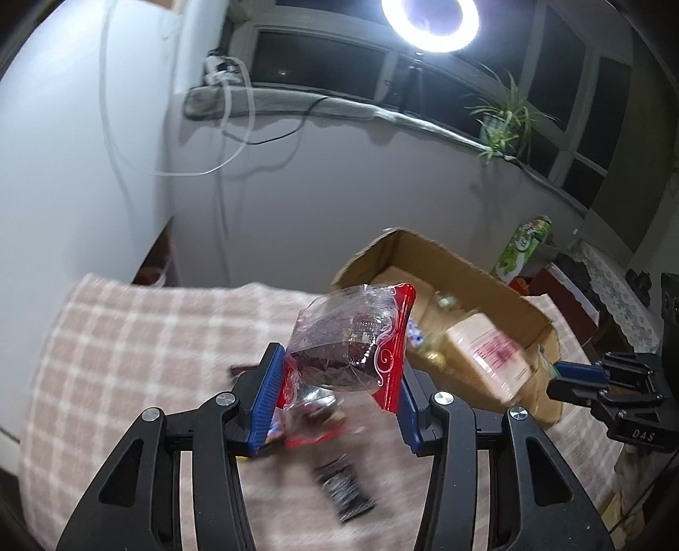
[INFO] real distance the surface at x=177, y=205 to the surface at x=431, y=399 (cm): 70
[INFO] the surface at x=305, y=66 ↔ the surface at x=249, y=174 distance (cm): 89
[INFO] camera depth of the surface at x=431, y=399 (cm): 8
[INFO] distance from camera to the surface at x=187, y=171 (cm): 51
